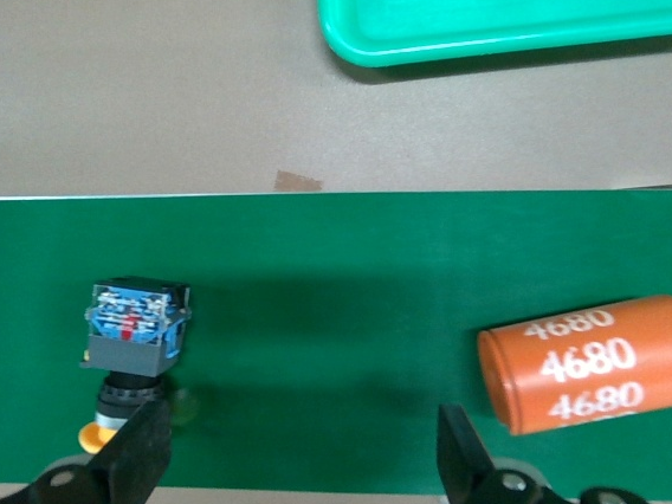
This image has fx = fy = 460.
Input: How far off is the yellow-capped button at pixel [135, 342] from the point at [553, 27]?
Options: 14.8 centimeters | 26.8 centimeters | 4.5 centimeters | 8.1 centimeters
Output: 26.8 centimeters
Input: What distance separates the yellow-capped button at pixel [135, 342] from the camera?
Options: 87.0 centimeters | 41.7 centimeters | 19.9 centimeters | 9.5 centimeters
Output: 19.9 centimeters
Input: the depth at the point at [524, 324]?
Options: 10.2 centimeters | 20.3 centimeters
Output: 20.3 centimeters
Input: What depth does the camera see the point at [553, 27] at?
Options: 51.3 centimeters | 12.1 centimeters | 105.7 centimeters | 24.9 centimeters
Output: 24.9 centimeters
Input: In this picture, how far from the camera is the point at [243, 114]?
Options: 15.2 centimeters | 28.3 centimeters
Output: 28.3 centimeters
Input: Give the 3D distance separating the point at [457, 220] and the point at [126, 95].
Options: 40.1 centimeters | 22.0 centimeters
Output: 22.0 centimeters
